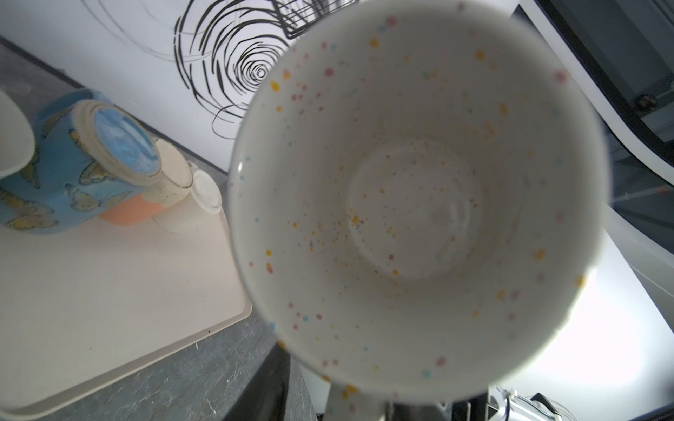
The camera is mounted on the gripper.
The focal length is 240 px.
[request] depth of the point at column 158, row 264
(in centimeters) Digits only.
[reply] 34.9
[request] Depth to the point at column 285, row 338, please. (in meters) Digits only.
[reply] 0.066
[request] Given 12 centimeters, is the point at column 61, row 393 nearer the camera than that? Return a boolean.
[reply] false
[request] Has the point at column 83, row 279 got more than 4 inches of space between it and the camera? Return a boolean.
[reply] true
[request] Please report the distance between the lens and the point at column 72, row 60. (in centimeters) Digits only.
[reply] 34.7
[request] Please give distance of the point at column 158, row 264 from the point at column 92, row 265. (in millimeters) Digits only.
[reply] 87
